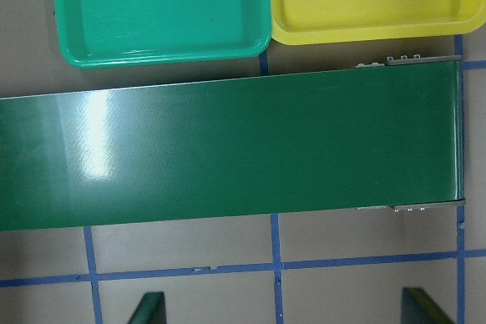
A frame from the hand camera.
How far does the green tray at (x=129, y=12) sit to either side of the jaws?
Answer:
Left: 16.2 cm.
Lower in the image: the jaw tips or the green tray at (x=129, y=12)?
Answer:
The jaw tips.
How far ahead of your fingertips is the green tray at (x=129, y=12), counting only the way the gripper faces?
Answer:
33.3 cm.
